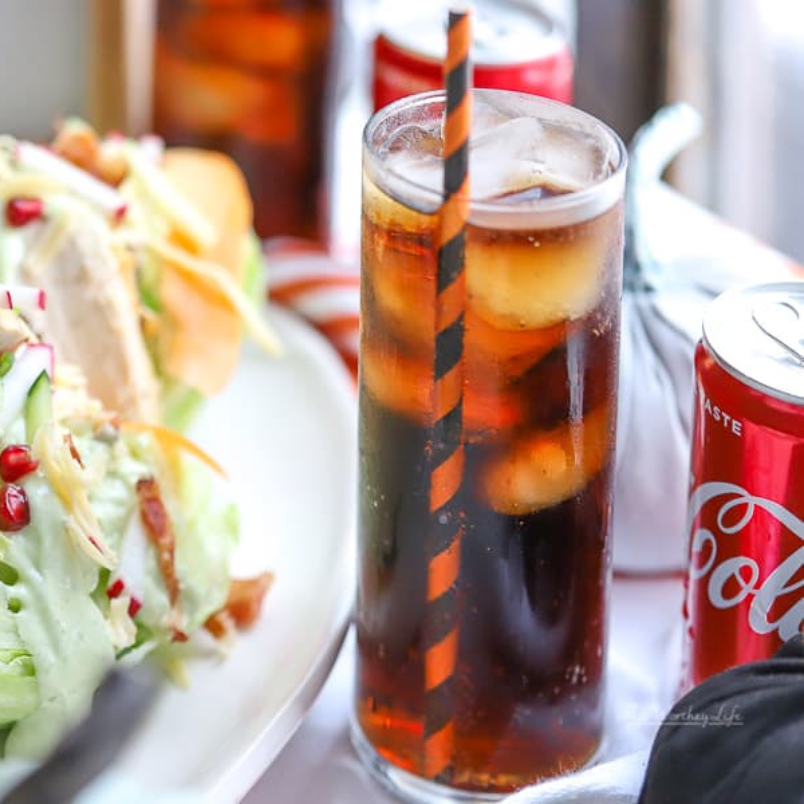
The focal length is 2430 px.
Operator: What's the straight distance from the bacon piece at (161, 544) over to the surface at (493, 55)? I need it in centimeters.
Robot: Roughly 17 cm
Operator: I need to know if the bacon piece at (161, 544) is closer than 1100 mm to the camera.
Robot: Yes
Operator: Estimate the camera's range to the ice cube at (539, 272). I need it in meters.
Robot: Roughly 0.52 m
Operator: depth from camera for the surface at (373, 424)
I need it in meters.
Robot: Roughly 0.56 m
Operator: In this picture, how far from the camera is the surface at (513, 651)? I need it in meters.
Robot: Roughly 0.56 m
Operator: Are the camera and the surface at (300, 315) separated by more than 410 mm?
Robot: Yes
